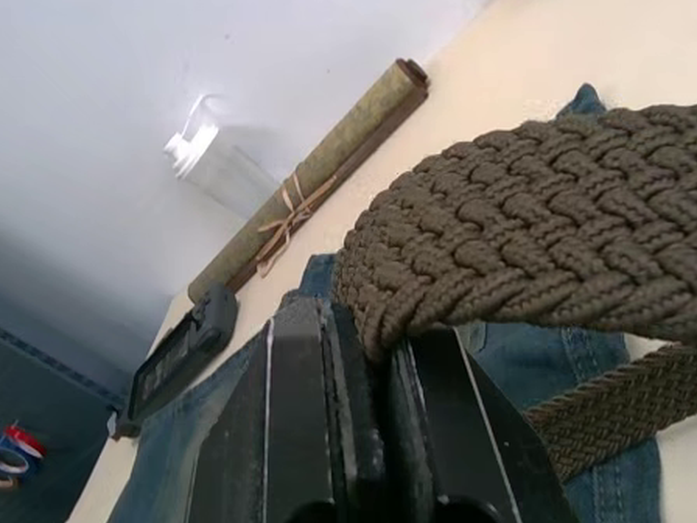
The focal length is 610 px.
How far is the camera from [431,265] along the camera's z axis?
0.073 m

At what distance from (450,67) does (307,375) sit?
594 mm

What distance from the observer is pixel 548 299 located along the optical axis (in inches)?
2.61

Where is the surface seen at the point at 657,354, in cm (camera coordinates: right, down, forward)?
(9.1, 2.7, 18.2)

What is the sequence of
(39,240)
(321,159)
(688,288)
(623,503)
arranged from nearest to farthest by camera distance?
(688,288)
(623,503)
(321,159)
(39,240)

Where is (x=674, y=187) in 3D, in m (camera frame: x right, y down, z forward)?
(0.037, -0.008, 0.070)

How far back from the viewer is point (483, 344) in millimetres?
292

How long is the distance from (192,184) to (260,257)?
0.478 ft

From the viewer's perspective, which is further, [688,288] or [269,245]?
[269,245]

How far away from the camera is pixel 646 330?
0.065m

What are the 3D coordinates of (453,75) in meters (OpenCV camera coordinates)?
(0.099, -0.177, 0.593)

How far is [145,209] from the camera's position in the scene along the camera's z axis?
2.832 ft

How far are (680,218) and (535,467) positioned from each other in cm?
3.1

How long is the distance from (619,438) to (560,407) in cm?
2.4

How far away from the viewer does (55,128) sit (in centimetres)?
79.1

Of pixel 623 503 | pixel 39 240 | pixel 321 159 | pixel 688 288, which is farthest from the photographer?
pixel 39 240

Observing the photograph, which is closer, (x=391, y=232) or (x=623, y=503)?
(x=391, y=232)

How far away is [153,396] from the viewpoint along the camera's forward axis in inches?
25.58

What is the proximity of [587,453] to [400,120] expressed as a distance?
467 millimetres

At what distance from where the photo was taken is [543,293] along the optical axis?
67 millimetres

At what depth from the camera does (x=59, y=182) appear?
84.2 centimetres

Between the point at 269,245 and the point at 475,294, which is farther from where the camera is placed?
the point at 269,245
